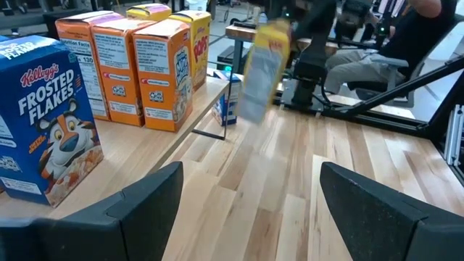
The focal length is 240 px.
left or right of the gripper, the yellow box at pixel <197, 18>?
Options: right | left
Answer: left
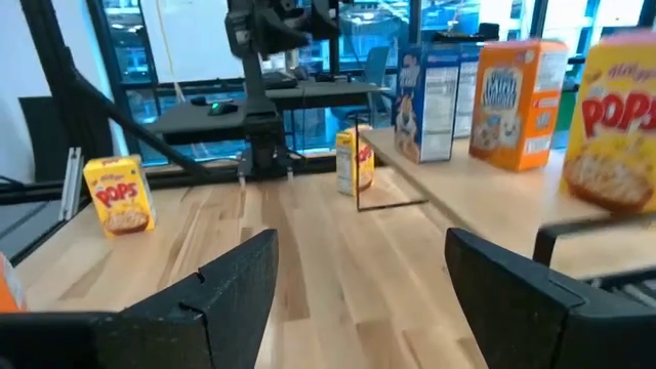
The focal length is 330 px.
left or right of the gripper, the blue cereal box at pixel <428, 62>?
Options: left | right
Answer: right
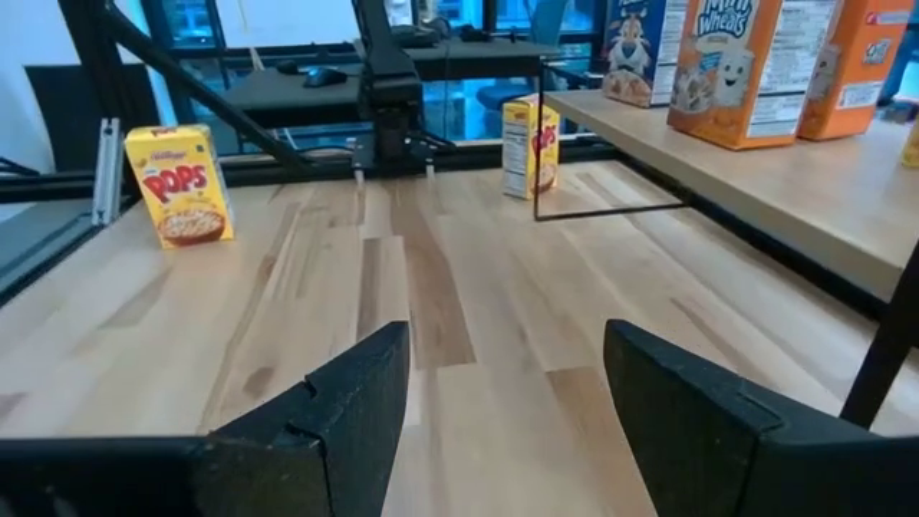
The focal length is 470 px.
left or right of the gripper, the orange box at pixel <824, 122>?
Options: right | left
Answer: right
